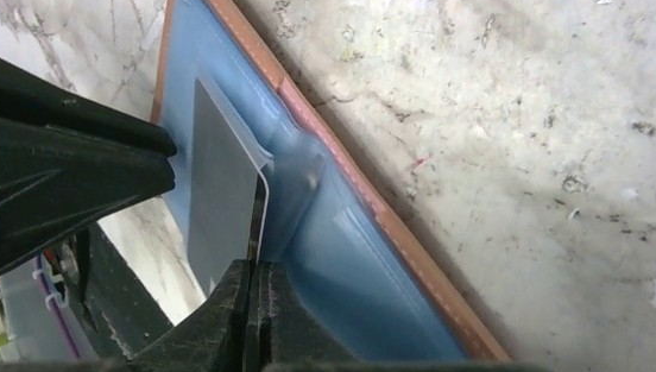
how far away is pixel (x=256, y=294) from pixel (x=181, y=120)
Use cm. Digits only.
8.3

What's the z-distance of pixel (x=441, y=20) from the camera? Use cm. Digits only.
10.7

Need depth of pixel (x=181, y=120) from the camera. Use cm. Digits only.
17.4

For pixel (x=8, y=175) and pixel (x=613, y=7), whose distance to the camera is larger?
pixel (x=8, y=175)

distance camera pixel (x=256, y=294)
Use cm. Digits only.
11.5

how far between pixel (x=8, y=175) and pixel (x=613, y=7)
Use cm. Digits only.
16.3

